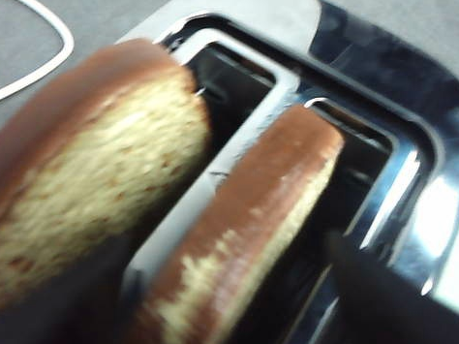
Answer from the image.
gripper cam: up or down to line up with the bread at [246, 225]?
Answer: Up
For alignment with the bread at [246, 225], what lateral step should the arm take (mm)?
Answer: 3 mm to the right
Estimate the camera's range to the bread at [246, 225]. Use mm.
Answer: Approx. 104 mm
